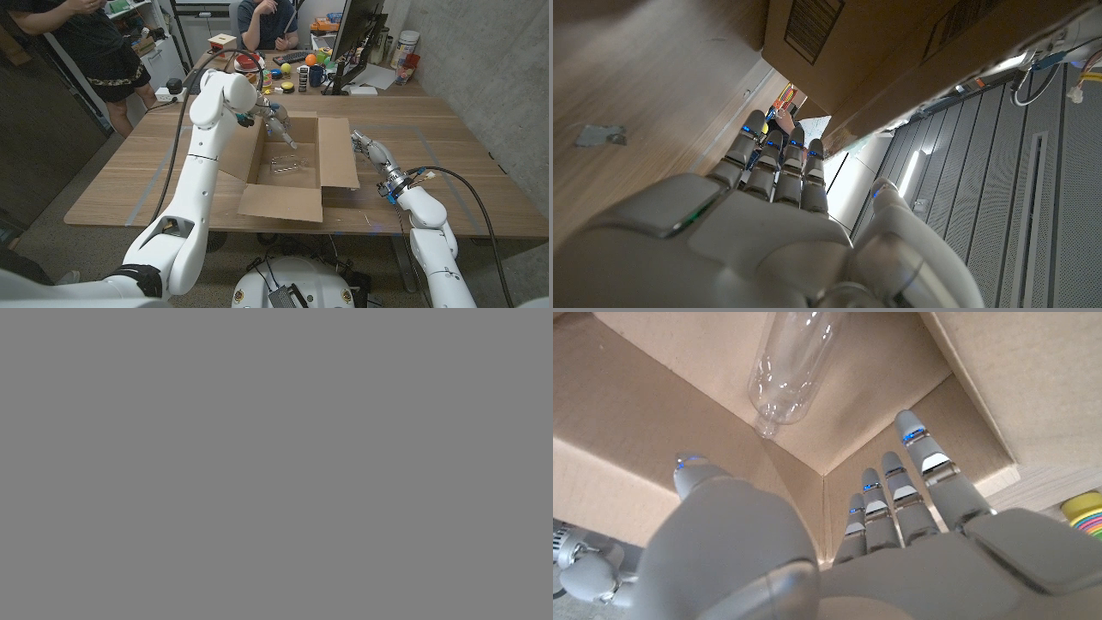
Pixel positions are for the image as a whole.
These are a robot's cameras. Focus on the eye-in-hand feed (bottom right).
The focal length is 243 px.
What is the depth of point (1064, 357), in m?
0.102
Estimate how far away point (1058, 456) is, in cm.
15.3
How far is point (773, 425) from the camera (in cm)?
30.6
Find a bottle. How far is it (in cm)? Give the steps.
Position in the image: (792, 345)
Opposite edges: (766, 346), (825, 368)
Apparent size = √((825 − 766)² + (368 − 346)²) = 63 px
Real size ≈ 6.2 cm
Depth = focal length × real size / apparent size = 243 × 6.2 / 63 = 23.9 cm
